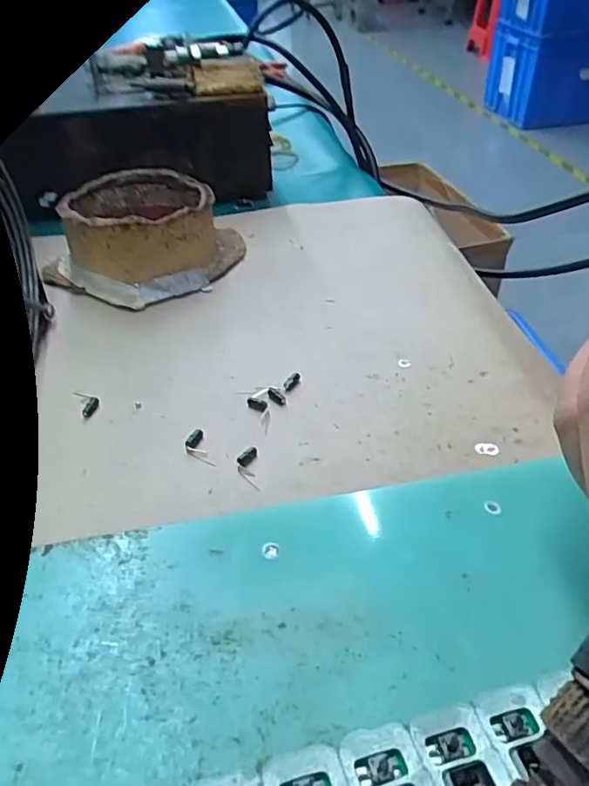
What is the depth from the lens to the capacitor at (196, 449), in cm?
24.2
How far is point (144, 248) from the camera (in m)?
0.323
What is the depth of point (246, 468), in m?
0.231
